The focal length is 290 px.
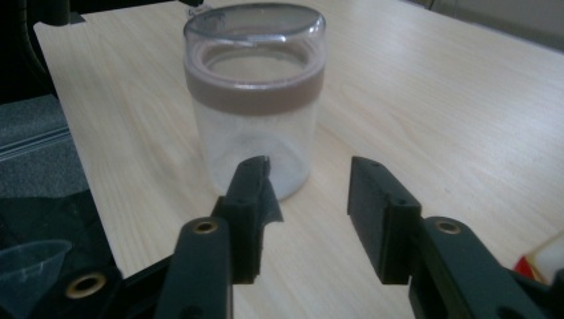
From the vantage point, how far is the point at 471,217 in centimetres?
19.7

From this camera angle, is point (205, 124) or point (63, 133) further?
point (63, 133)

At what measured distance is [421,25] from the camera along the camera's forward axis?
460 mm

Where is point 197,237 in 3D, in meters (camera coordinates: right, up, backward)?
(-0.019, -0.018, -0.065)

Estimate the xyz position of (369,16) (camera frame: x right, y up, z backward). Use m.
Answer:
(0.147, 0.239, -0.481)

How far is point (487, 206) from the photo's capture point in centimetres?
20.3

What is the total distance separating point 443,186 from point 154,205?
0.21m

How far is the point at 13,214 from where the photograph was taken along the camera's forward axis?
291 millimetres

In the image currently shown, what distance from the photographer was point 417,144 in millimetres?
251

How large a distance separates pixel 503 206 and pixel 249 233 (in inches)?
8.33

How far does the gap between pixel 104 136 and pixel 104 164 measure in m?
0.04

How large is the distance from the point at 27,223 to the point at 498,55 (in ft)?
1.94

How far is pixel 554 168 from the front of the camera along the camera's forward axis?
23.4cm

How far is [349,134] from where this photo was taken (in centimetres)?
25.7

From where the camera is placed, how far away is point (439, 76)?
1.124 feet

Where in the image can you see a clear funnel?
(32,261)

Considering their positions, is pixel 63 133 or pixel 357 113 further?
pixel 63 133

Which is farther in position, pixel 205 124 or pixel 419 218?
pixel 205 124
